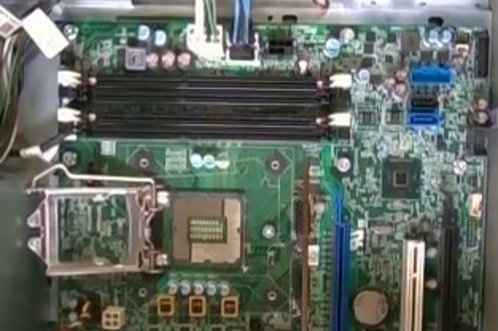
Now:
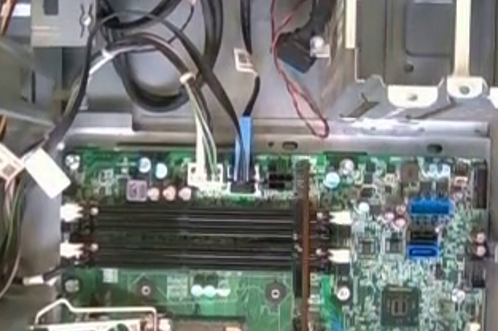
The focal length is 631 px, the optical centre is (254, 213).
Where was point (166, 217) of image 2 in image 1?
[165, 85]
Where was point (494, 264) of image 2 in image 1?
[495, 131]
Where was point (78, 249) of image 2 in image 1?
[76, 115]
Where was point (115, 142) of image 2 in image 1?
[114, 15]
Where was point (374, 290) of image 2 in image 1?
[375, 161]
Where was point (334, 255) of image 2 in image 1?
[335, 119]
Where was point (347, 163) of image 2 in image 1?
[347, 32]
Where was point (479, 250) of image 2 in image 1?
[481, 117]
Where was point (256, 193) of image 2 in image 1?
[256, 62]
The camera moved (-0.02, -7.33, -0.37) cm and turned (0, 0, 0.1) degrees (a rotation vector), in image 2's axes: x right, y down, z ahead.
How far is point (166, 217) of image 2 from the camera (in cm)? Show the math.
Same point in image 1: (165, 85)
Lens distortion: small
Without the rotation = (165, 85) rotated by (0, 0, -0.1) degrees = (165, 85)
Disparity in y = 85 - 217 = -132 px
Pixels from centre = 85 - 213 = -128 px
Depth = (focal length * move down - pixels from centre * move ahead) / disparity = (631 * (-7.33) - (-128) * (-0.37)) / (-132) = (-4625.23 - 47.36) / (-132) = -4672.59 / (-132) = 35.4 cm
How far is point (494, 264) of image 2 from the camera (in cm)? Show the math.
Same point in image 1: (495, 131)
Lens distortion: small
Without the rotation = (495, 131) rotated by (0, 0, -0.1) degrees = (495, 131)
Disparity in y = 131 - 264 = -133 px
Pixels from centre = 131 - 213 = -82 px
Depth = (focal length * move down - pixels from centre * move ahead) / disparity = (631 * (-7.33) - (-82) * (-0.37)) / (-133) = (-4625.23 - 30.34) / (-133) = -4655.57 / (-133) = 35.0 cm
